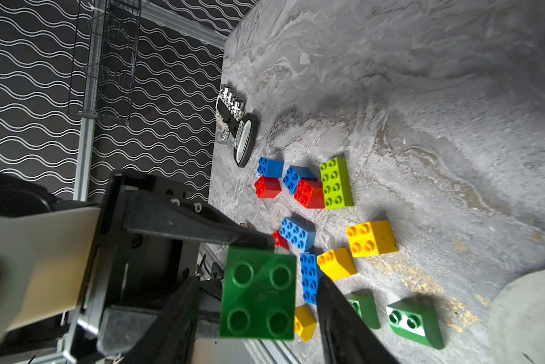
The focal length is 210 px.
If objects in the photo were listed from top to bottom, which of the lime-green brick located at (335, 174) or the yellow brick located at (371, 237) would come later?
the yellow brick
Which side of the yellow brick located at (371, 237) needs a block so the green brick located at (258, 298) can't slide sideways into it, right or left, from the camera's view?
left
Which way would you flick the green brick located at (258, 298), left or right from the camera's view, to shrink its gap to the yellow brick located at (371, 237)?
right
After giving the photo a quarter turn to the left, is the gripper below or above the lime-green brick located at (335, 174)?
below
